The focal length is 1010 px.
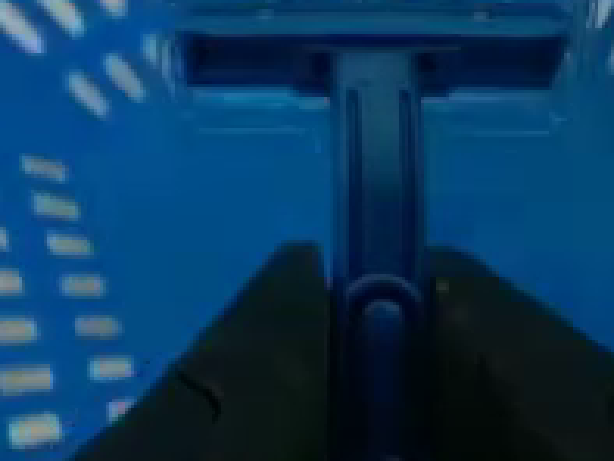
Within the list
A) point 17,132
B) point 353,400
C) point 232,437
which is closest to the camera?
point 232,437

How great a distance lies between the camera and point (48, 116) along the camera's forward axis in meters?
0.162

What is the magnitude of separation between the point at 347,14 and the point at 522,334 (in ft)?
0.135

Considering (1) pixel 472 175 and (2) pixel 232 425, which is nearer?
(2) pixel 232 425

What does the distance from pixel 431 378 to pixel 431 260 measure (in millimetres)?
13

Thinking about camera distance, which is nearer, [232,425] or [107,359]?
[232,425]

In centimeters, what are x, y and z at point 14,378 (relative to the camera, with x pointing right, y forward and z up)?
(-4.0, 13.7, -2.0)

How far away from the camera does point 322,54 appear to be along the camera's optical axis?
0.106 m

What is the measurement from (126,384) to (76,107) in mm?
46

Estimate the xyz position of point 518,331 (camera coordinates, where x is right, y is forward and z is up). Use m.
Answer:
(0.017, 0.084, -0.008)

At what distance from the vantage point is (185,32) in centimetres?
10.5

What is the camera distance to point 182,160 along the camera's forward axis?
0.569ft

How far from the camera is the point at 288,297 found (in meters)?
0.092

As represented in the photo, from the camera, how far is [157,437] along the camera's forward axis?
0.067 m

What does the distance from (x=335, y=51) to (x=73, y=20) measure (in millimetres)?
58

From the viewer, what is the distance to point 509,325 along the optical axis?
3.36 inches

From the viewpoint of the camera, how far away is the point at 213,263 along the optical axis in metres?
0.171

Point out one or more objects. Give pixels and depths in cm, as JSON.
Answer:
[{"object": "dark blue razor", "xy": [359, 147], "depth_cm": 10.3}]
